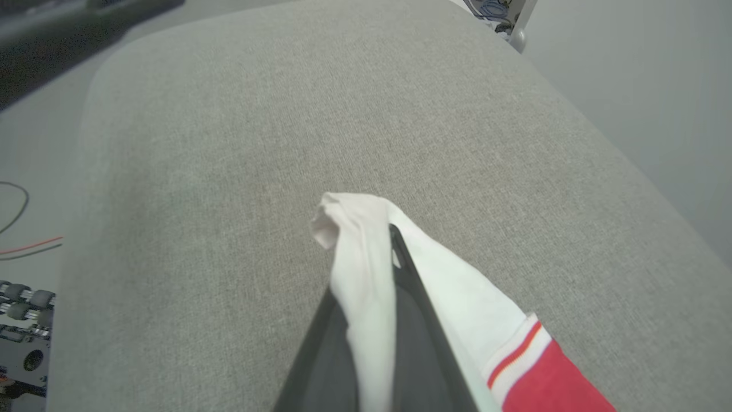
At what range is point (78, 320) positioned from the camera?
0.18m

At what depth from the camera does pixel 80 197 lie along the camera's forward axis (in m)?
0.23

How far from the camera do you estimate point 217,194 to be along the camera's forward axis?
0.21 metres

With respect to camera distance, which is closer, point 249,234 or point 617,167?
point 249,234

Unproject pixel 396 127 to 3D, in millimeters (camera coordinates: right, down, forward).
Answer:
(27, -66, 242)

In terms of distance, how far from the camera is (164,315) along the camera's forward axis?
17.5 cm

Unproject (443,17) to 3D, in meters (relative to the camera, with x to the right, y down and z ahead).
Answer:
(0.102, -0.243, 0.361)

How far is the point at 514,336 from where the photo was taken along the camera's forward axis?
0.477ft

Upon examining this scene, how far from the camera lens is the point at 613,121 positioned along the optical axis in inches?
17.90

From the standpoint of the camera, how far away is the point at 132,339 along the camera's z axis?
17.0 cm

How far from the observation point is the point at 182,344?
165 millimetres

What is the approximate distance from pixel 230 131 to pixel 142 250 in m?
0.12

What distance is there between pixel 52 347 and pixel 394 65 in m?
0.36

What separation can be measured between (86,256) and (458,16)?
473 millimetres

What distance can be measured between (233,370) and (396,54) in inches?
12.34

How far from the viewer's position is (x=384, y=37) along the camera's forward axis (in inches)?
12.61

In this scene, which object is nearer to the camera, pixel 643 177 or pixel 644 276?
pixel 644 276

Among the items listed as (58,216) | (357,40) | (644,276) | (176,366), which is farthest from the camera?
(357,40)

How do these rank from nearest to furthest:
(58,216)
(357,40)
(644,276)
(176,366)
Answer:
(176,366), (644,276), (58,216), (357,40)

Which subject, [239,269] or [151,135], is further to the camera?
[151,135]

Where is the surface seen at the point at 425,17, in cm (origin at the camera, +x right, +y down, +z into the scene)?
(7.8, -24.0, 35.7)

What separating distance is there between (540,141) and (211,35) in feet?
1.23

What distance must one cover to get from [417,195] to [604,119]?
471mm
